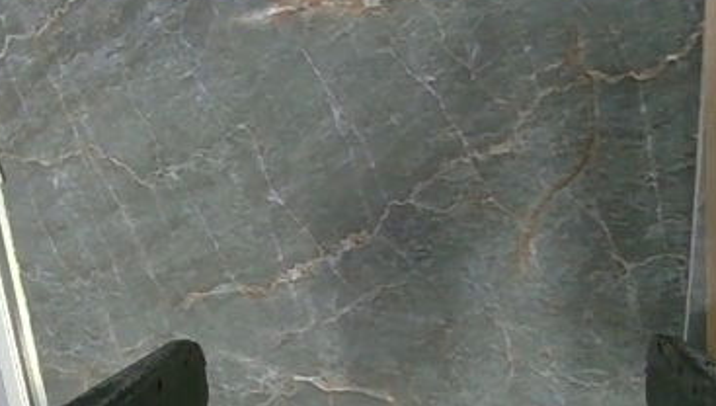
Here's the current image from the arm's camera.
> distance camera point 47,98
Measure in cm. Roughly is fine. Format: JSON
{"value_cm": 21}
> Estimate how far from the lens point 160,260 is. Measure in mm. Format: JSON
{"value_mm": 203}
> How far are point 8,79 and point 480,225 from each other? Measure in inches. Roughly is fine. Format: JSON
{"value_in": 5}
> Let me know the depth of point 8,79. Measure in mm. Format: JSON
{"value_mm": 213}
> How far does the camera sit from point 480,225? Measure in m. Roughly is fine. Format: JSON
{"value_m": 0.16}
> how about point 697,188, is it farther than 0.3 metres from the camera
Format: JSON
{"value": false}
